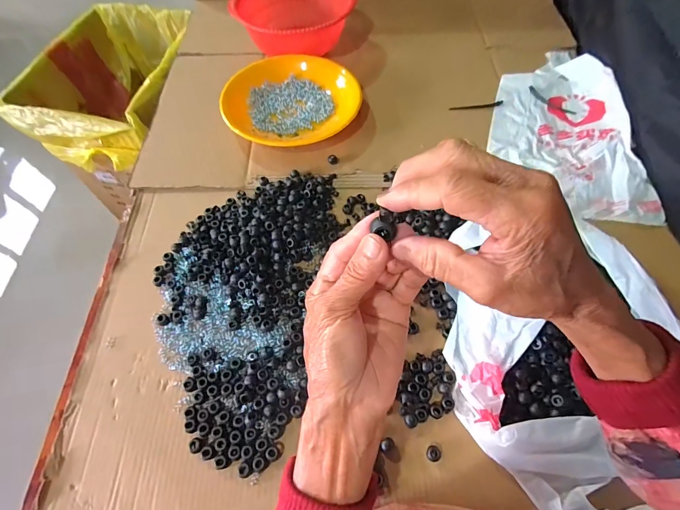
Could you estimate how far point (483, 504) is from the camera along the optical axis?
36.1 centimetres

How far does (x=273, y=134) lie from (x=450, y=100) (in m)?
0.339

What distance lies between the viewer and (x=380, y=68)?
735mm

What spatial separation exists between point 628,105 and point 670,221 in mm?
202

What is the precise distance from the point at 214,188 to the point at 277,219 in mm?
136

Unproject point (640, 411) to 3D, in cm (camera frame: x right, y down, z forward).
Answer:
(18.4, 9.6, 21.7)

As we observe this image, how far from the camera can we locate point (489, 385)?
15.16 inches

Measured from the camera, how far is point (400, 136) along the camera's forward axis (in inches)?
24.59

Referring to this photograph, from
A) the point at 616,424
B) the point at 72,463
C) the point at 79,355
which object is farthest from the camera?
the point at 79,355

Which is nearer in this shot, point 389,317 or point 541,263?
point 541,263

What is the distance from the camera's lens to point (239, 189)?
0.567 meters

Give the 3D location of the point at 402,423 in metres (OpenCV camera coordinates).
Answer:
(0.070, 0.191, 0.396)

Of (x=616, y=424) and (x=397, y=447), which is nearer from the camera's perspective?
(x=616, y=424)

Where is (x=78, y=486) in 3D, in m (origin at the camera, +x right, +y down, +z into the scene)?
(-0.279, 0.246, 0.366)

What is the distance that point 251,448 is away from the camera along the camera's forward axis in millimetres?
375

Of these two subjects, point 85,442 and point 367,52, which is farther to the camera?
point 367,52

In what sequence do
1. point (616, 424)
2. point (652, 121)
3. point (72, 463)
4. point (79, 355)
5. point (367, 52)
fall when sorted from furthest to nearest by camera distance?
point (367, 52)
point (652, 121)
point (79, 355)
point (72, 463)
point (616, 424)

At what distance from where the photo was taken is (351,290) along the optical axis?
0.672ft

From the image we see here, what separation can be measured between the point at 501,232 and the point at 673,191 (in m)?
0.549

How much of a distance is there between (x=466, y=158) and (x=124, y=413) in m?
0.450

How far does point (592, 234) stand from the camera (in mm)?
397

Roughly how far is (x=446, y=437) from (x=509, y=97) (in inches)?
23.87

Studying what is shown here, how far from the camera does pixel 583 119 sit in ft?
2.168
